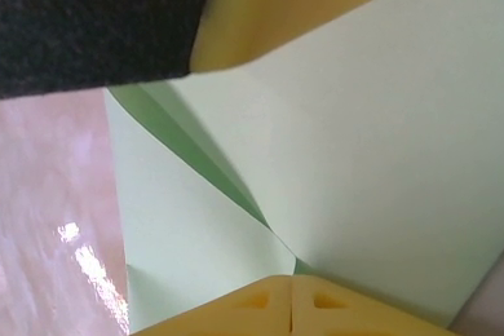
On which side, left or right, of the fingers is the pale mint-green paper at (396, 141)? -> right
